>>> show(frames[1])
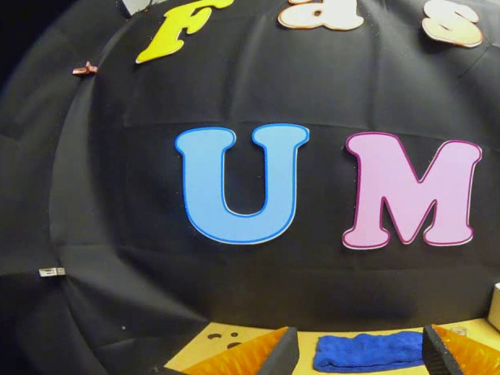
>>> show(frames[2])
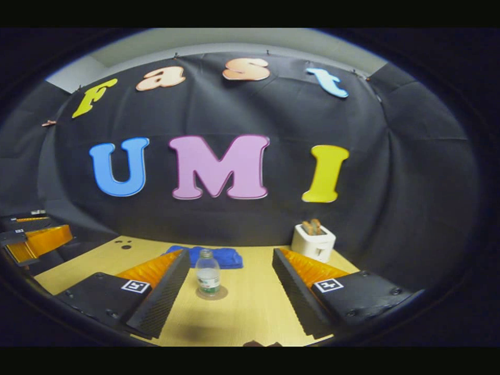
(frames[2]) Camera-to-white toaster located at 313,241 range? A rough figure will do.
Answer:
Approximately 21 inches
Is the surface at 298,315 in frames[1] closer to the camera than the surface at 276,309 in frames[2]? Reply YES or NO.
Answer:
NO
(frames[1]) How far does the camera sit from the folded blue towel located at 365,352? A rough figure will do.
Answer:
Approximately 19 inches
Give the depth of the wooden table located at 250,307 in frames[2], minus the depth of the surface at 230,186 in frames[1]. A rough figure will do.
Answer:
-12 inches
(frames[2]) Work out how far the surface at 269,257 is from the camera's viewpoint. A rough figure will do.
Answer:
Approximately 26 inches
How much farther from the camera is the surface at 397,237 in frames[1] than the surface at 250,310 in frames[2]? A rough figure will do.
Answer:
7 inches
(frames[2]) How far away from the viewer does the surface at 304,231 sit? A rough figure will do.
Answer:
Approximately 25 inches
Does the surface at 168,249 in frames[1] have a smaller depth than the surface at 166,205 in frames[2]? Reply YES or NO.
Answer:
NO
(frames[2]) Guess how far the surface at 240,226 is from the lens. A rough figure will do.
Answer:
Approximately 27 inches
